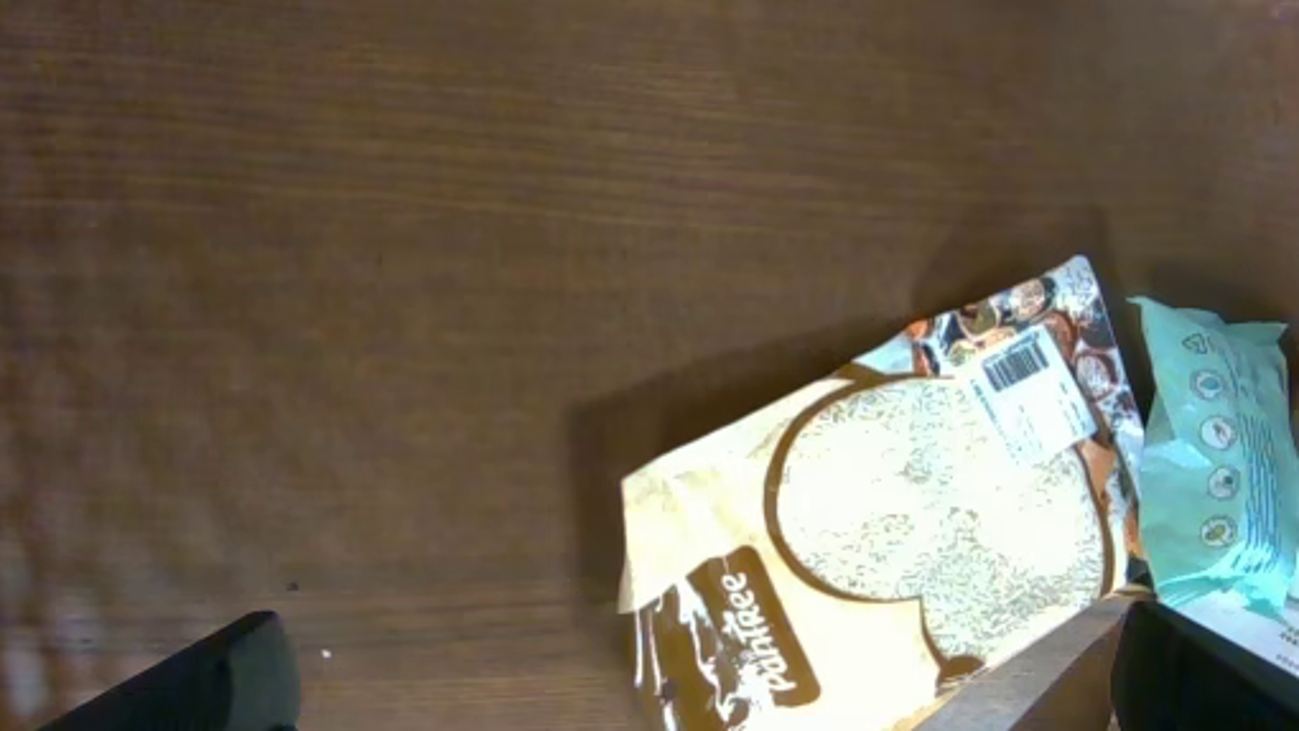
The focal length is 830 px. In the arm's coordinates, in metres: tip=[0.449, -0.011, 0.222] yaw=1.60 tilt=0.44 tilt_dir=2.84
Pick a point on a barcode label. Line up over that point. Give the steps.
Barcode label: at (1022, 360)
Going straight down, the gripper lands at: (617, 424)
Gap right in the image ≈ 0.161 m
Gap up in the image ≈ 0.025 m
Image right, in the arm's axes = (cos(yaw), sin(yaw)) = (cos(1.60), sin(1.60)) = (-0.029, 1.000)
Image up, in the arm's axes = (-sin(yaw), cos(yaw)) = (-1.000, -0.029)
Move = gap right × image right + gap up × image up = 0.161 × (-0.029, 1.000) + 0.025 × (-1.000, -0.029) = (-0.030, 0.160) m
Target = tip + move = (0.449, -0.011) + (-0.030, 0.160) = (0.419, 0.149) m
Distance to move = √((-0.030)² + 0.160²) = 0.163 m
Already lined up (within 0.02 m)? 0.163 ≥ 0.02, so no
